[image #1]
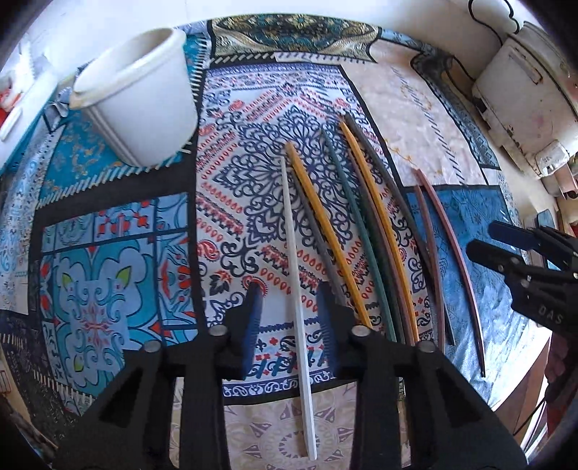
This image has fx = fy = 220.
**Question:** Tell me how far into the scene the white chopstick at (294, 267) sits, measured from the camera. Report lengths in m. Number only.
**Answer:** 0.143

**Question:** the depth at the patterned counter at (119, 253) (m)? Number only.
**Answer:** 0.132

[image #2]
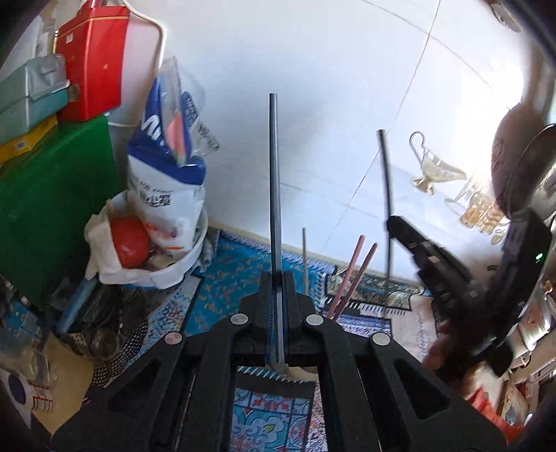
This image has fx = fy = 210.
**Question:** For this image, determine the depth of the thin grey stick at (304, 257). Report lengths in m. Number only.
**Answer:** 0.397

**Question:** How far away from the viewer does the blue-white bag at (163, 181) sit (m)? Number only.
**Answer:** 0.200

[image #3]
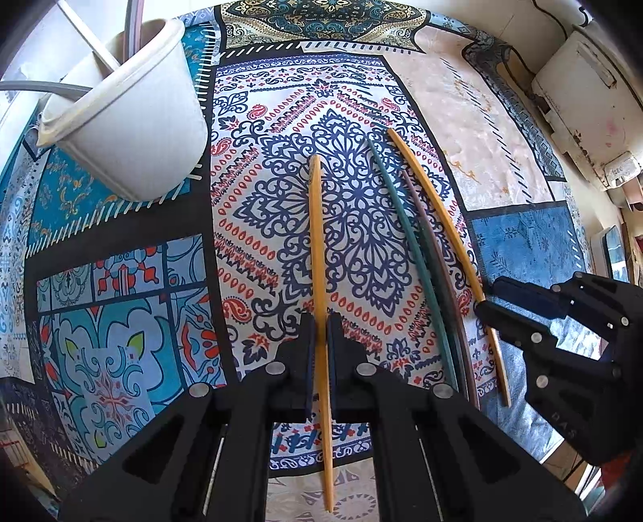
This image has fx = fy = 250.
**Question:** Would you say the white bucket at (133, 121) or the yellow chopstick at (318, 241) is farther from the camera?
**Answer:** yellow chopstick

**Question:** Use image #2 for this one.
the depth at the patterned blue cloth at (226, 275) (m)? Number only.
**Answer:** 0.380

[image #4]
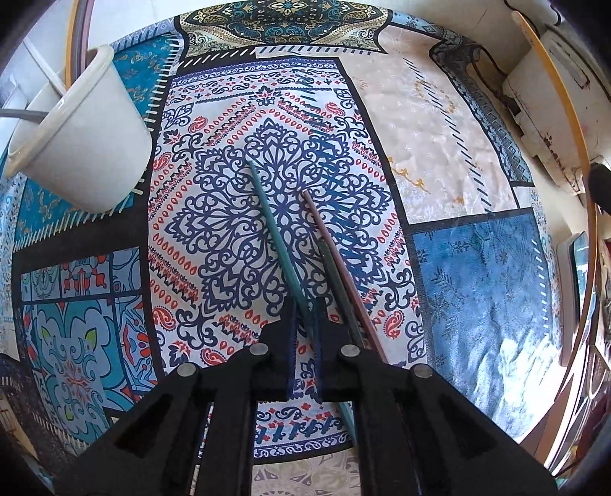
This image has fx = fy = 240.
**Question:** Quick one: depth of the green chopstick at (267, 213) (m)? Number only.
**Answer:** 0.136

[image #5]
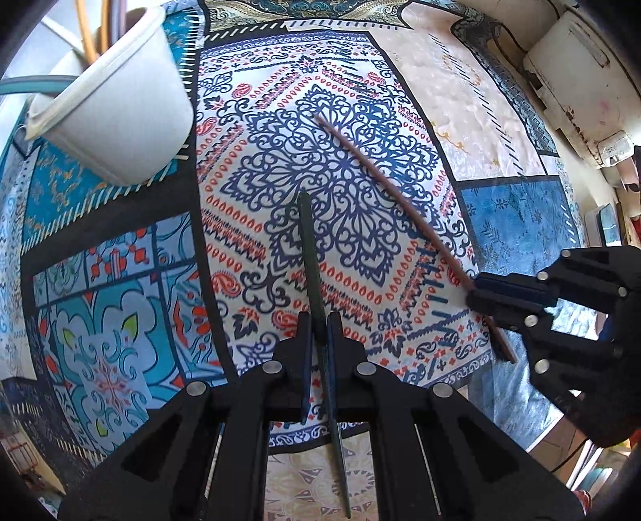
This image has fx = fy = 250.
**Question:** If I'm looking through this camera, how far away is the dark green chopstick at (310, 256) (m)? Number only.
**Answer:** 0.130

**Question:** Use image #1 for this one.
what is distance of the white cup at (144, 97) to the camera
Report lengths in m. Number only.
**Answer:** 0.096

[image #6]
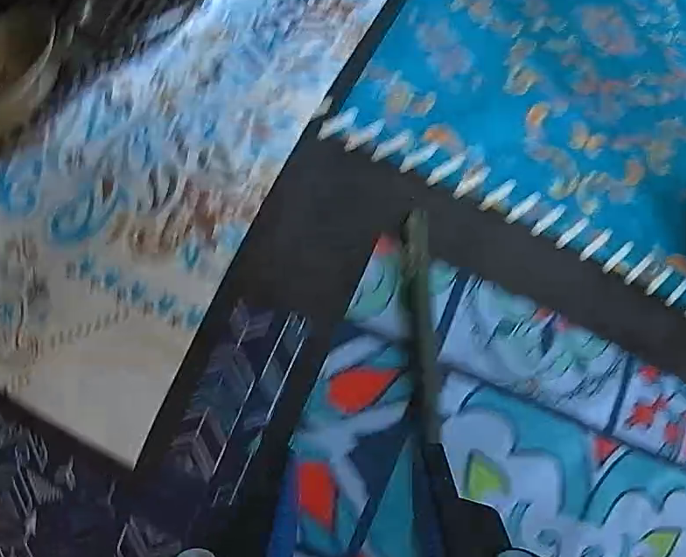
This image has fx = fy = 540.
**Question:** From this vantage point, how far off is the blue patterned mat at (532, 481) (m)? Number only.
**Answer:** 0.150

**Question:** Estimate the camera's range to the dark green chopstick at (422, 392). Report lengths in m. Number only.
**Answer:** 0.156

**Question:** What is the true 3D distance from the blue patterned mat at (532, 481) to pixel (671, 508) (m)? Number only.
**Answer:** 0.060

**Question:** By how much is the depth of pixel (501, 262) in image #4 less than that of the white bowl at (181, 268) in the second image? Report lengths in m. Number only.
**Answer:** 0.117

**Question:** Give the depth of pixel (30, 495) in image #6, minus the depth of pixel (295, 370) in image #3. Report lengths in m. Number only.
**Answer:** 0.054

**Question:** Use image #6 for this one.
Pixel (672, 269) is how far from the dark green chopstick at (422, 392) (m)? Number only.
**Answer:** 0.114

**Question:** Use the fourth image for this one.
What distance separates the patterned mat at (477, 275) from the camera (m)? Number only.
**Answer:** 0.147

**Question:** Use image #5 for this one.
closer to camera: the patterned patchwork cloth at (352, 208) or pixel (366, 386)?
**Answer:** pixel (366, 386)

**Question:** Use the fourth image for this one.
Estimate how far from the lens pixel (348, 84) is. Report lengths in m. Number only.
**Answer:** 0.178

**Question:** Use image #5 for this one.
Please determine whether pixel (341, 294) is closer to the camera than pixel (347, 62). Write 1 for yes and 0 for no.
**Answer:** 1

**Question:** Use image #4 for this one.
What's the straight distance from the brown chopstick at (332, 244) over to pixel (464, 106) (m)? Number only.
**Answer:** 0.259

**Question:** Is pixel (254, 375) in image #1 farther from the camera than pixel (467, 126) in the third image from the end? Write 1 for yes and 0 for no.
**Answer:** 0

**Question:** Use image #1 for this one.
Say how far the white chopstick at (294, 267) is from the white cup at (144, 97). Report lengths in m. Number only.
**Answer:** 0.149

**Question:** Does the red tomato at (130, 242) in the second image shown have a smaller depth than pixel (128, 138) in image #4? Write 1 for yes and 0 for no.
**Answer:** 0

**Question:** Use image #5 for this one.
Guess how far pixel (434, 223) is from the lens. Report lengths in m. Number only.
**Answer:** 0.146

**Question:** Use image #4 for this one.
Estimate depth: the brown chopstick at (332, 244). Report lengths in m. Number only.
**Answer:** 0.136

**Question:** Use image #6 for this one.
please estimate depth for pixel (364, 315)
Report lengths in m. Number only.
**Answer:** 0.162

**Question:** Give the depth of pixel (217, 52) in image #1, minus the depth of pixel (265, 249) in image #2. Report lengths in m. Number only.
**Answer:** -0.187

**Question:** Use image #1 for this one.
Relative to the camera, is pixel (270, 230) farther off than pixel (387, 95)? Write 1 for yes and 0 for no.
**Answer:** 0

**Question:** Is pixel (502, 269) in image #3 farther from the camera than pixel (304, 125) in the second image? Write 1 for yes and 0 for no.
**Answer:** 0

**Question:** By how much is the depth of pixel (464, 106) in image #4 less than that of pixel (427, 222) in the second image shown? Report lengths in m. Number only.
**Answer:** 0.111

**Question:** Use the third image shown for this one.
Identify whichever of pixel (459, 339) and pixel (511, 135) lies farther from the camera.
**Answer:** pixel (511, 135)

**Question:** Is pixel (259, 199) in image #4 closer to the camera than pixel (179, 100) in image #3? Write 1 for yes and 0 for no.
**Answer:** 0

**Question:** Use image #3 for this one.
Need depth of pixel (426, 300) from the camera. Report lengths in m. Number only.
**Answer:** 0.138

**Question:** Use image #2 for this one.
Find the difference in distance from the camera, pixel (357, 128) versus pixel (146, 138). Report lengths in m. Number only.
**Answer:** 0.079

